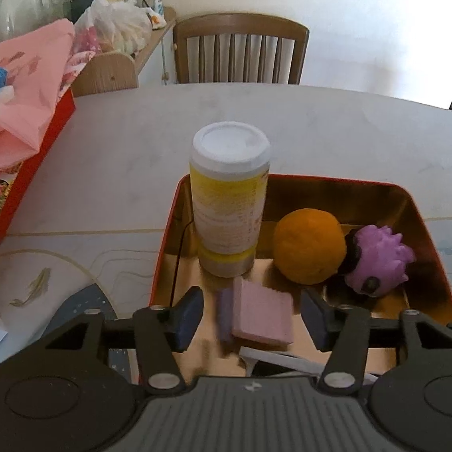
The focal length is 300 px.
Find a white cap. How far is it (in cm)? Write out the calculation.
Location: (225, 147)
Edge pixels: (192, 147), (270, 147)
Size in pixels = 270 - 192 = 78 px
Actual size ≈ 4.1 cm
Depth = focal length * actual size / size in pixels = 300 * 4.1 / 78 = 15.8 cm
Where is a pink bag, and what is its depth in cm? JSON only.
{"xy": [1, 143], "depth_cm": 14.1}
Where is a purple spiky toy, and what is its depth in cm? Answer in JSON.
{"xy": [376, 261], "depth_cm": 18.8}
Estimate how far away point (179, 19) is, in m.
0.847
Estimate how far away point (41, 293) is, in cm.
20.2
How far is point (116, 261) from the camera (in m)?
0.231
